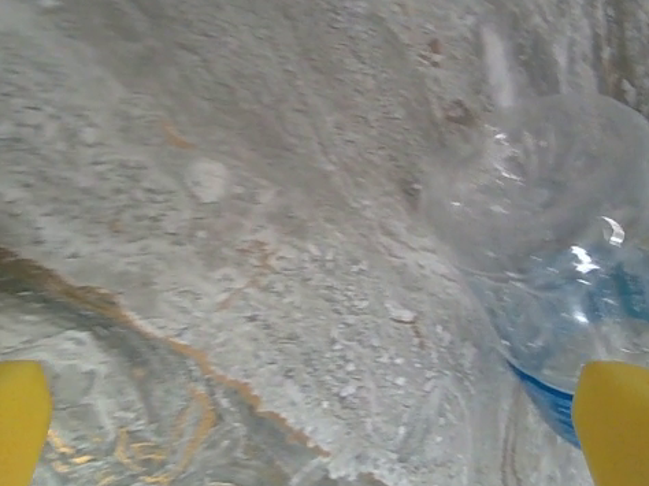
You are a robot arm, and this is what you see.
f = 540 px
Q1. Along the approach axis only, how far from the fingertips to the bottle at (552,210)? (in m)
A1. 0.123 metres or so.

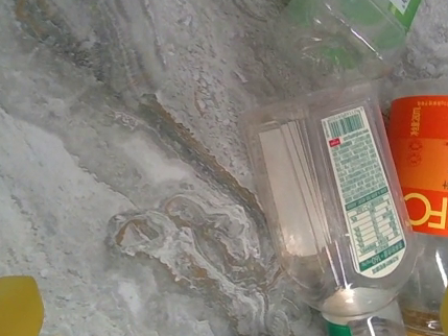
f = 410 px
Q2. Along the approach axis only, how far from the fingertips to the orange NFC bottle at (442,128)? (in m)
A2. 0.134 metres or so.

